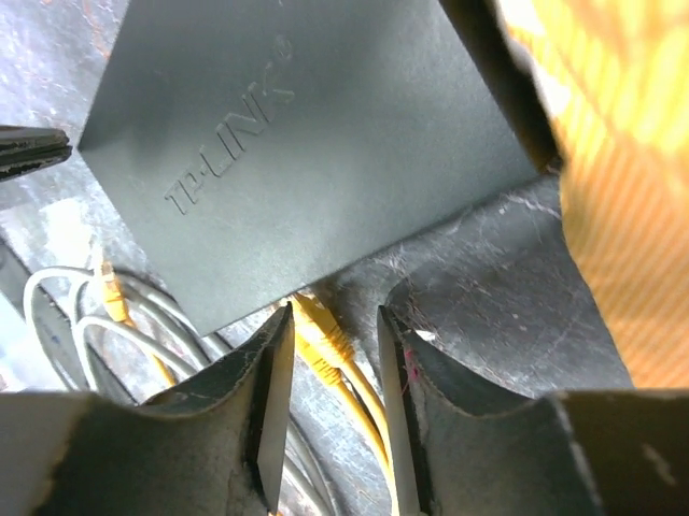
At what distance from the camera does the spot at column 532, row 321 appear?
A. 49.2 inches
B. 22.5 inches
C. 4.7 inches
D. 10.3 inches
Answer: C. 4.7 inches
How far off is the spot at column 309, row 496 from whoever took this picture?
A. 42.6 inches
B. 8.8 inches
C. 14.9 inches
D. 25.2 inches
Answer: B. 8.8 inches
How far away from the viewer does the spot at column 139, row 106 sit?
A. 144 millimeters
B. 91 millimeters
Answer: A. 144 millimeters
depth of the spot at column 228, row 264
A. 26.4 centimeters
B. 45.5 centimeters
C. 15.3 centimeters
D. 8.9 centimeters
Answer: C. 15.3 centimeters
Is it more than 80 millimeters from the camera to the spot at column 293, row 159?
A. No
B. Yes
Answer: B. Yes
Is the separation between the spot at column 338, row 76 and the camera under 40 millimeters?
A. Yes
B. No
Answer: B. No
